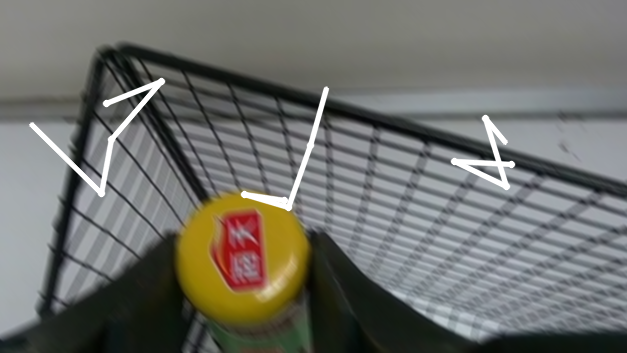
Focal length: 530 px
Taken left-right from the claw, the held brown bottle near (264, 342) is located 0.5 cm right.
